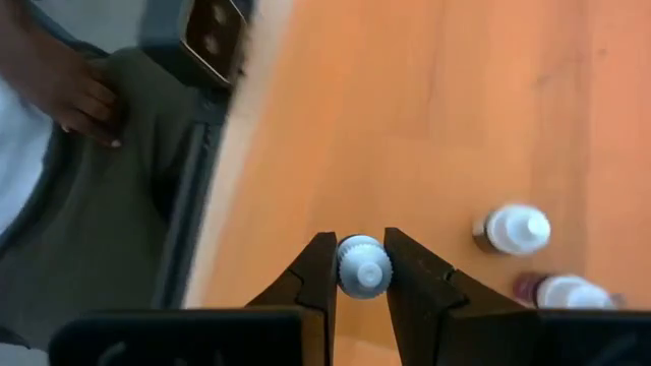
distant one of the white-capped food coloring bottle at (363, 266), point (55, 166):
point (55, 166)
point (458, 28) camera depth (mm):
173
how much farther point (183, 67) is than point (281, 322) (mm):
121
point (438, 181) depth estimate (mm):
153
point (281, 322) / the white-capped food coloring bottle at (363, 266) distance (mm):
52
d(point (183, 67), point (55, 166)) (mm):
339
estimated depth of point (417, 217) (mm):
151
